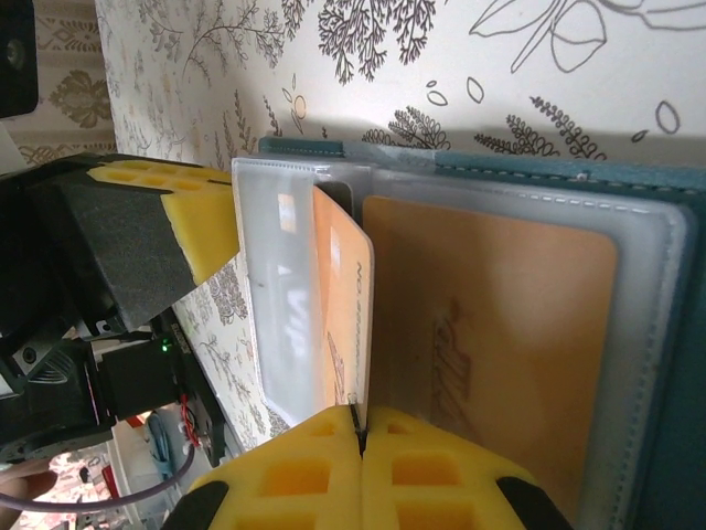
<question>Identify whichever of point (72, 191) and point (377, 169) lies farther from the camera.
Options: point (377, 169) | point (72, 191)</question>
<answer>point (72, 191)</answer>
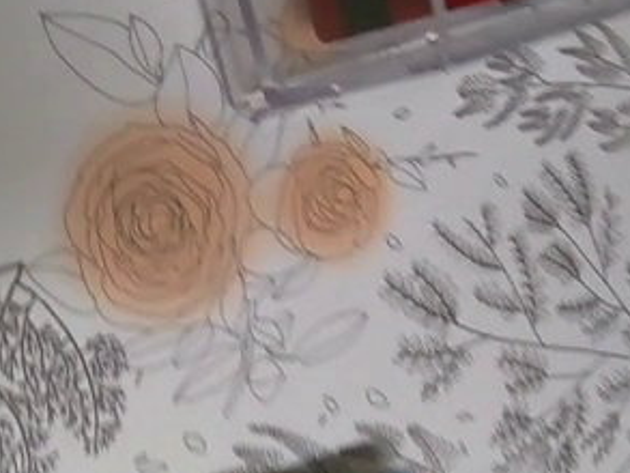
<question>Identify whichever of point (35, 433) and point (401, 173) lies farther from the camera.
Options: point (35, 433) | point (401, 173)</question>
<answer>point (401, 173)</answer>
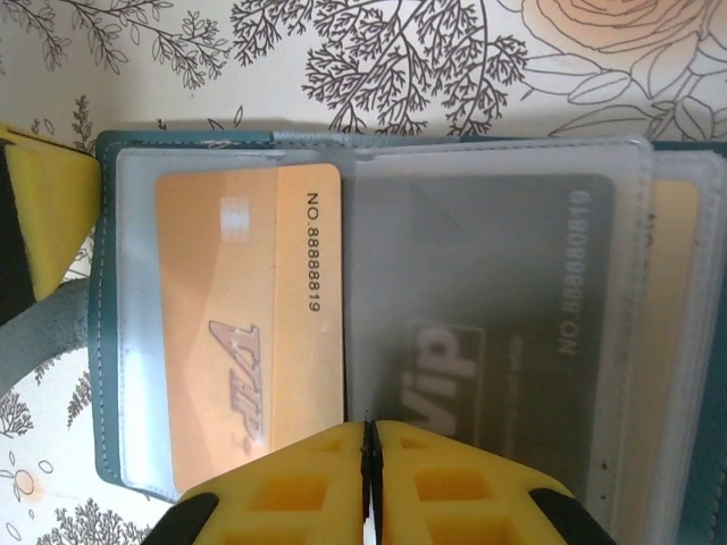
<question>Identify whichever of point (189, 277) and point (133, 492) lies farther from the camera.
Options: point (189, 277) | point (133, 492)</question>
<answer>point (133, 492)</answer>
